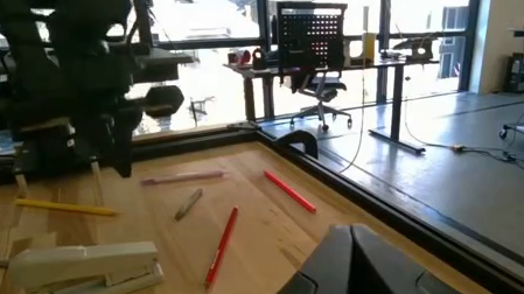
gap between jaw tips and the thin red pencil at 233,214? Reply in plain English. 42 centimetres away.
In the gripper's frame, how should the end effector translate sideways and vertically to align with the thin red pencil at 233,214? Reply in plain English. Shift 12 centimetres to the left and 17 centimetres down.
